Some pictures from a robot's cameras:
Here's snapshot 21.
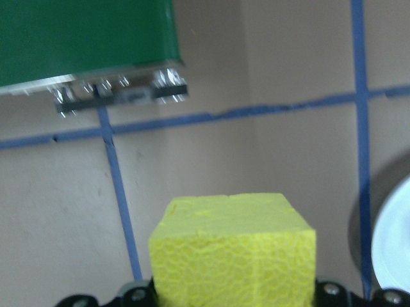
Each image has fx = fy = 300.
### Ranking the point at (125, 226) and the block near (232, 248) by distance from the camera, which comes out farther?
the point at (125, 226)

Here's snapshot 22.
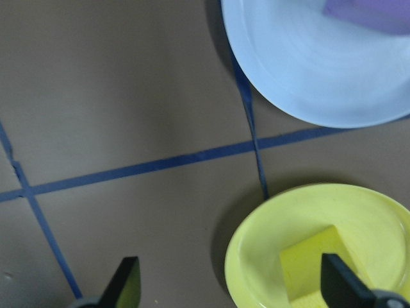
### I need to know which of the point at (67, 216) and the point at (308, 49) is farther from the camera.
the point at (67, 216)

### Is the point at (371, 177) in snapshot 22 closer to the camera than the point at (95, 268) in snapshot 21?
yes

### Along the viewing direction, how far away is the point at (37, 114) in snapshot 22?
28.7 cm

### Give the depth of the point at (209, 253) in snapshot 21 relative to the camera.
10.8 cm

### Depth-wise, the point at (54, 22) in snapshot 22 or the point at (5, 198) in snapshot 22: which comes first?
the point at (54, 22) in snapshot 22

